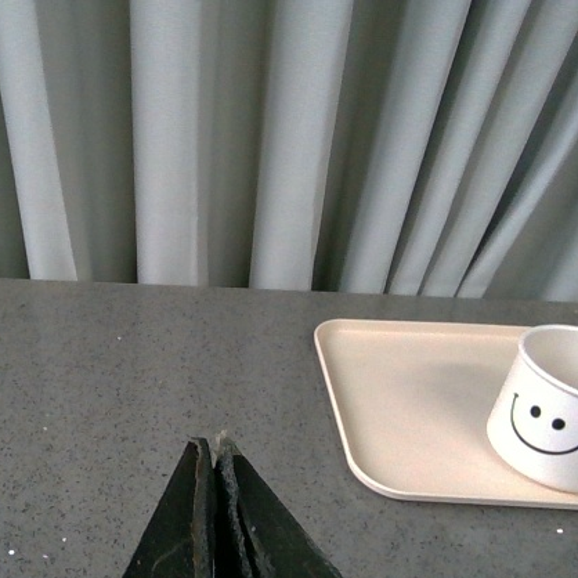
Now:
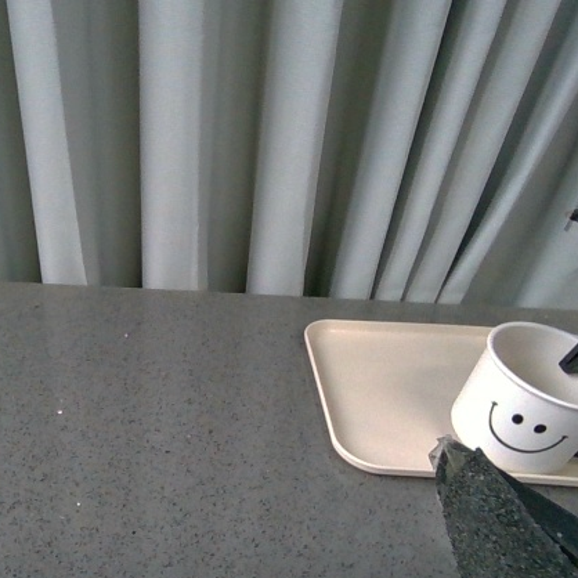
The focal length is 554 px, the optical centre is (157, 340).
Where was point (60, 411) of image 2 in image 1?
[45, 427]
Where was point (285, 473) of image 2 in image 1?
[296, 500]
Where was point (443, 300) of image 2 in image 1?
[463, 294]
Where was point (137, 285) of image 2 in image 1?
[132, 279]
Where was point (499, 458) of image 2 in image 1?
[536, 480]
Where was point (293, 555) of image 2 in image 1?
out of view
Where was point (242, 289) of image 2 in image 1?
[245, 283]
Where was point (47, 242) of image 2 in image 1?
[34, 235]
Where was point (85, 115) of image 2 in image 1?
[71, 95]
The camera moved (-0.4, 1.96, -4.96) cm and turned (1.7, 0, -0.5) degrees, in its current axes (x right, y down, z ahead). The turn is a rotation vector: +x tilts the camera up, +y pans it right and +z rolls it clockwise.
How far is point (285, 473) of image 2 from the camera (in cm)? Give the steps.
In image 1: (296, 500)
Lens distortion: small
Corrected for the turn = (296, 500) rotated by (-1.7, 0, 0.5) degrees = (296, 519)
Parallax in y = 519 − 473 = 46 px
Pixels from centre = 519 − 340 = 179 px
Depth = (focal length × move down − pixels from centre × move ahead) / parallax = (554 × 1.96 − 179 × (-4.96)) / 46 = (1085.84 − (-887.84)) / 46 = 1973.68 / 46 = 42.9 cm
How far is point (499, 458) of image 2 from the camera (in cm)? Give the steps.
In image 1: (536, 480)
Lens distortion: small
Corrected for the turn = (536, 480) rotated by (-1.7, 0, 0.5) degrees = (538, 501)
Parallax in y = 501 − 458 = 43 px
Pixels from centre = 501 − 340 = 161 px
Depth = (focal length × move down − pixels from centre × move ahead) / parallax = (554 × 1.96 − 161 × (-4.96)) / 43 = (1085.84 − (-798.56)) / 43 = 1884.4 / 43 = 43.8 cm
